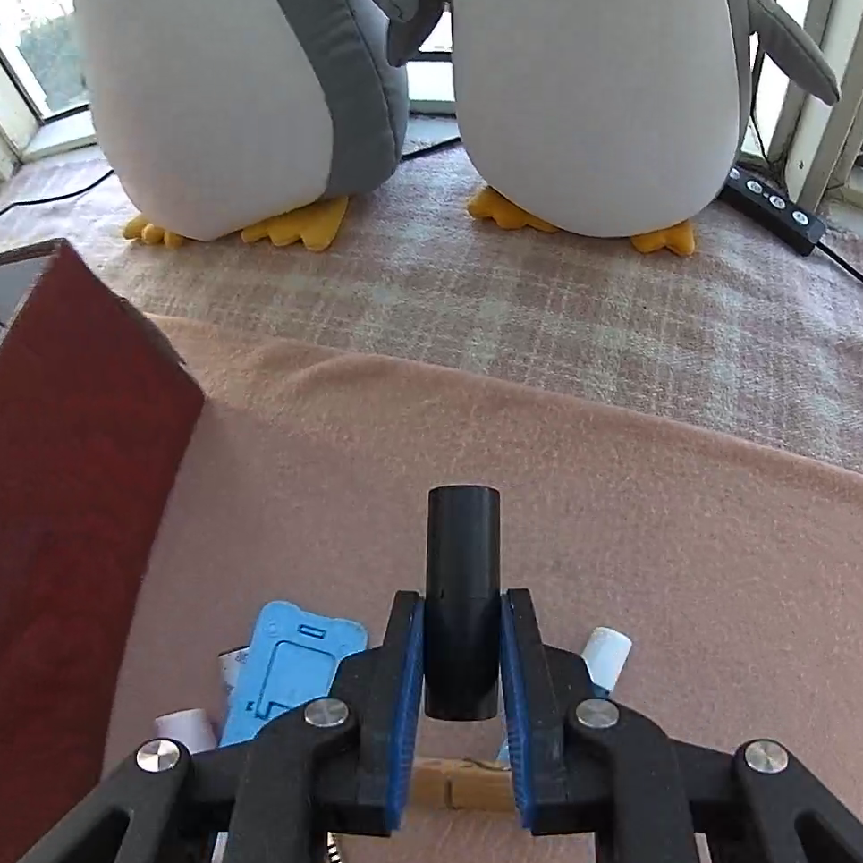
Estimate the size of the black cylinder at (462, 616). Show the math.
Actual size ≈ 5.2 cm
Opposite edges: (458, 721), (467, 486)
Size in pixels = √((467 - 458)² + (721 - 486)²) = 235 px
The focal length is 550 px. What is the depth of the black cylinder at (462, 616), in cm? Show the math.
Distance from the camera = focal length × actual size / size in pixels = 550 × 5.2 / 235 = 12.2 cm
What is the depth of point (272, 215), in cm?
24.7
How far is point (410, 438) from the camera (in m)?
0.20
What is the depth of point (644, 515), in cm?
18.0
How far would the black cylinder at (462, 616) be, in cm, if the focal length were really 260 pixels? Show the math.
Distance from the camera = focal length × actual size / size in pixels = 260 × 5.2 / 235 = 5.8 cm
